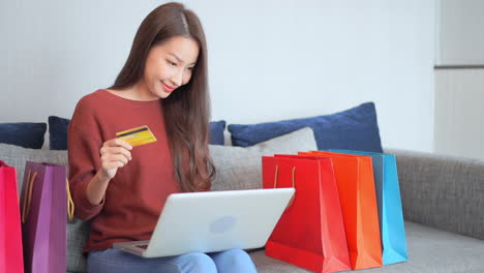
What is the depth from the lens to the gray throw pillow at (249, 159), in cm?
198.5
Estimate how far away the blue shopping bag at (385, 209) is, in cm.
174.3
